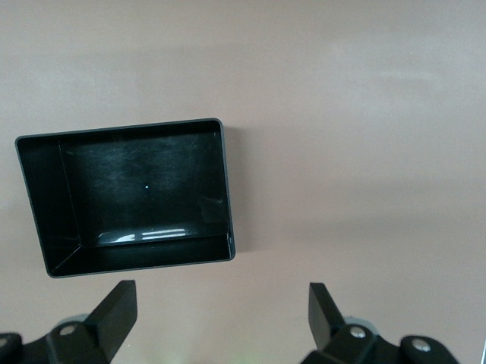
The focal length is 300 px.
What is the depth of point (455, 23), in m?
0.53
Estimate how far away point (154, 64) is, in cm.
52.6
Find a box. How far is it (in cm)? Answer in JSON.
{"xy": [122, 129], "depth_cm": 46.5}
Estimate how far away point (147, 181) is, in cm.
56.7
